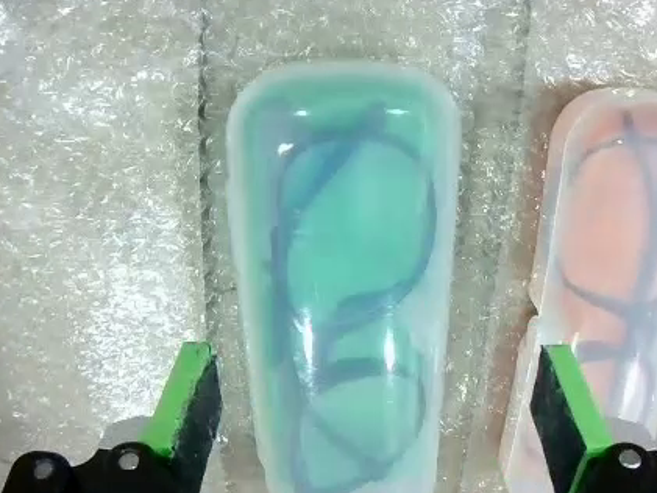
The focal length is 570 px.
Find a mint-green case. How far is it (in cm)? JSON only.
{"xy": [340, 287], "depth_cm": 16.3}
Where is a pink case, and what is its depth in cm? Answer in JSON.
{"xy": [639, 255], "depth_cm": 17.0}
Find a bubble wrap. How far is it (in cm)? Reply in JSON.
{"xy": [60, 191], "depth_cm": 15.6}
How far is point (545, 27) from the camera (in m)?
0.161
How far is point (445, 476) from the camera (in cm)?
22.2
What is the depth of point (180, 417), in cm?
10.5
